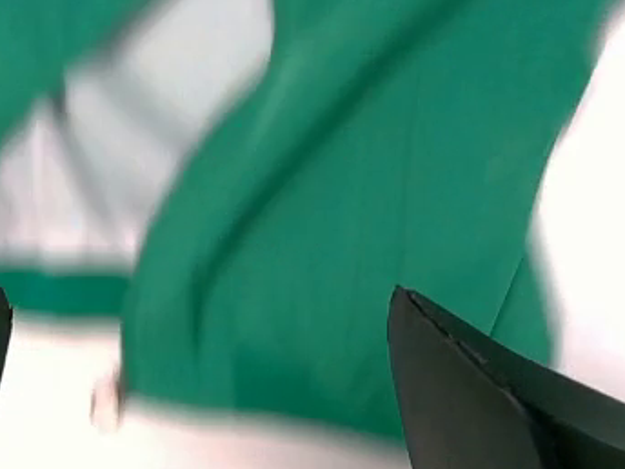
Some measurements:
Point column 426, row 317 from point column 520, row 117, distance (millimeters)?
~232 mm
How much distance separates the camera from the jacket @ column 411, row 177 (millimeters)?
~339 mm
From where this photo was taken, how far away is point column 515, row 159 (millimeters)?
~341 mm
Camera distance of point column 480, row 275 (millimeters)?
~344 mm
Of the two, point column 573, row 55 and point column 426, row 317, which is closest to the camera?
Point column 426, row 317
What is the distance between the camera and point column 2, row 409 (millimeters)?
~406 mm
